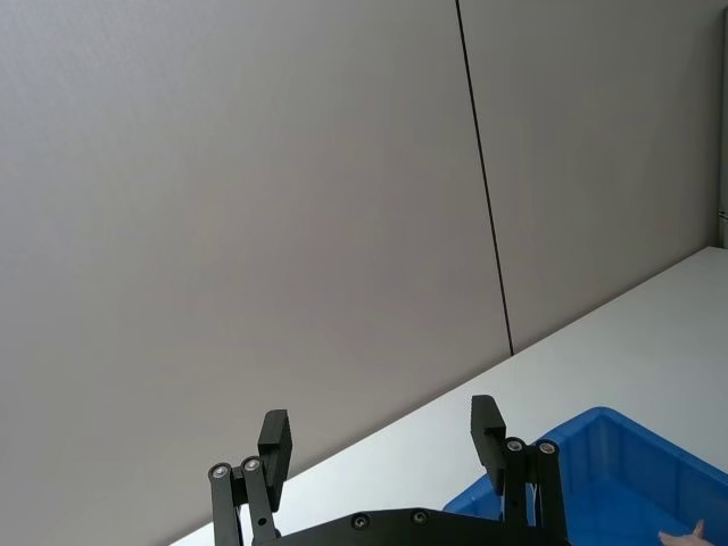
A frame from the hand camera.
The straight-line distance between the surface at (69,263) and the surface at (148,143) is 112 millimetres.
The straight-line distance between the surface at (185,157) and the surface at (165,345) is 163 millimetres.
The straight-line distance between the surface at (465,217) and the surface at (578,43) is 250 millimetres.
